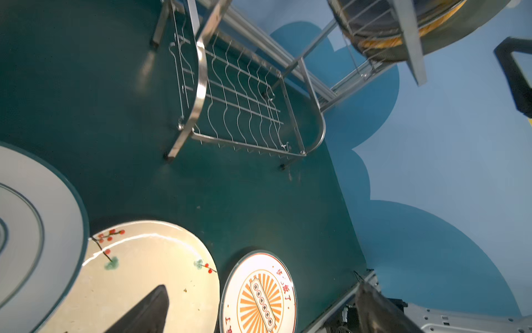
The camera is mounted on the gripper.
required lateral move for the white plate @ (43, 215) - Left.
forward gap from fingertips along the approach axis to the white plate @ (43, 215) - 91 mm.
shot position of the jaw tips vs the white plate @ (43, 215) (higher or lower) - Lower.
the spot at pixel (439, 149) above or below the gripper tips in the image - Above.
